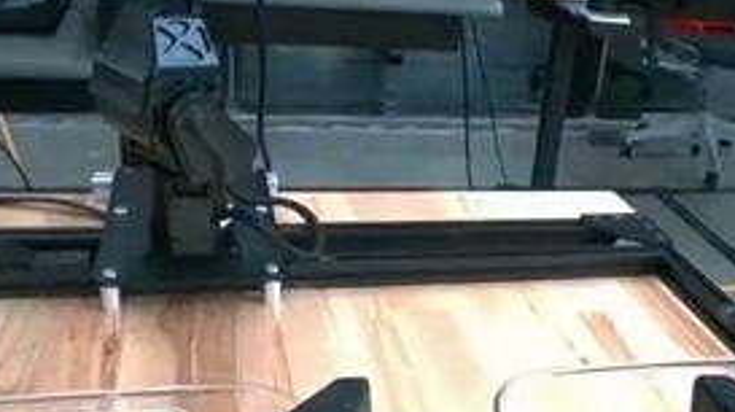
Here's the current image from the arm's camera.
the spot at (x=437, y=187) vs the spot at (x=415, y=119), which is further away

the spot at (x=415, y=119)

Which lies at a shorter distance from the camera: the spot at (x=399, y=208) or the spot at (x=133, y=76)?

the spot at (x=133, y=76)

Looking at this photo, what's the depth of the spot at (x=542, y=383)?

~0.36 m

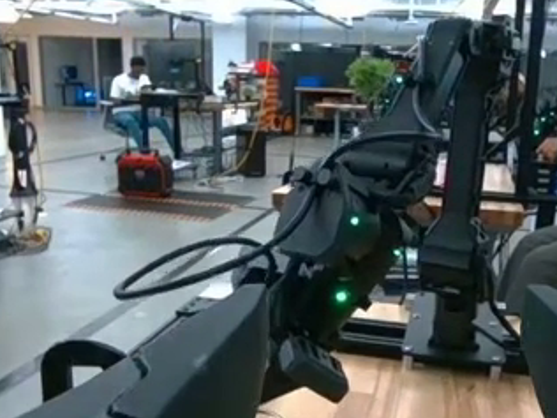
the spot at (x=238, y=397) vs the spot at (x=178, y=83), which is further away

the spot at (x=178, y=83)

Which lies at a shorter distance from the camera: the spot at (x=164, y=89) or the spot at (x=118, y=399)?

the spot at (x=118, y=399)

Looking at this photo, what's the depth of the spot at (x=124, y=323)?

~2.74 m

